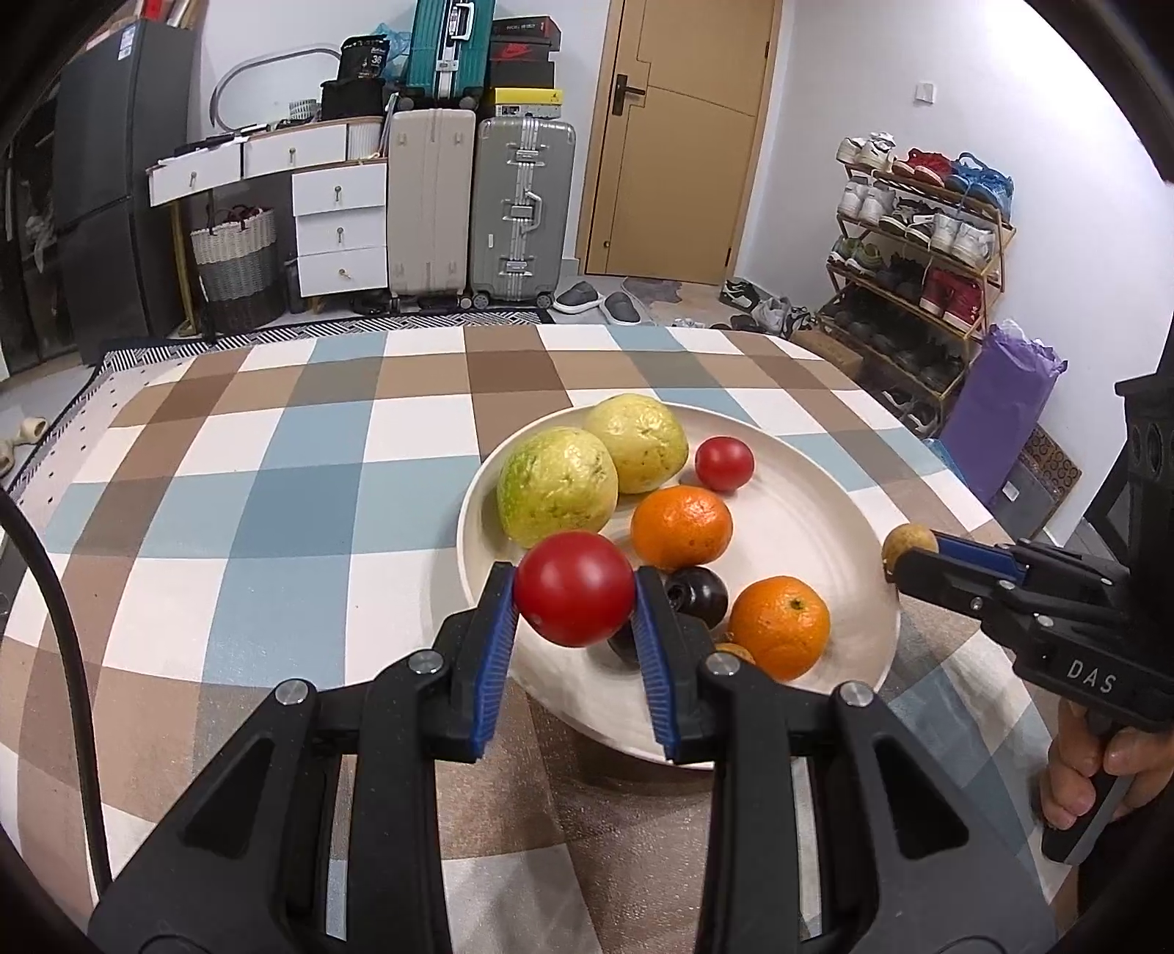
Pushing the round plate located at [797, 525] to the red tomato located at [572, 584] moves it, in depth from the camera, closer
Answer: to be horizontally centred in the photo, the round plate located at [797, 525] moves left.
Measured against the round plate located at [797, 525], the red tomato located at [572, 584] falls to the left in the image.
